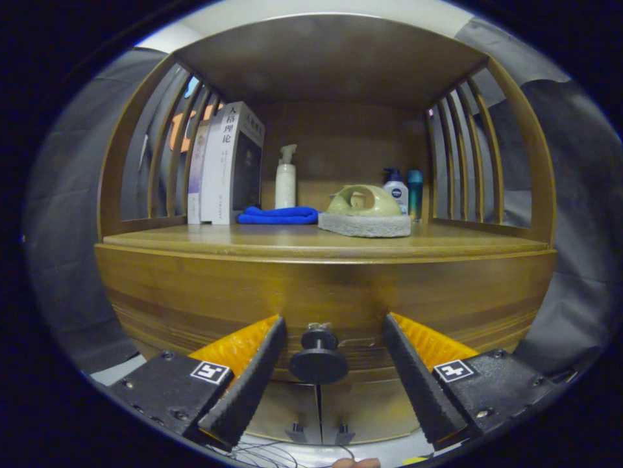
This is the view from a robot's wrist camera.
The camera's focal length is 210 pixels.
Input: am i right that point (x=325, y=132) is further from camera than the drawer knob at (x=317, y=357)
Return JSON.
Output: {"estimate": true}
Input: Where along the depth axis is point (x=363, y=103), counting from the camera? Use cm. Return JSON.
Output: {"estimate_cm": 44.7}
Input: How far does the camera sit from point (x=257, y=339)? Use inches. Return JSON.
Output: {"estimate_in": 4.3}
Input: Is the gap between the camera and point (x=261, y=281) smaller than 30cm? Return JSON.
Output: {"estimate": true}
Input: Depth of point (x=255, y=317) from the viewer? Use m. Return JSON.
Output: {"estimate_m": 0.142}
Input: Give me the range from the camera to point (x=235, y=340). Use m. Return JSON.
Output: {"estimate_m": 0.104}
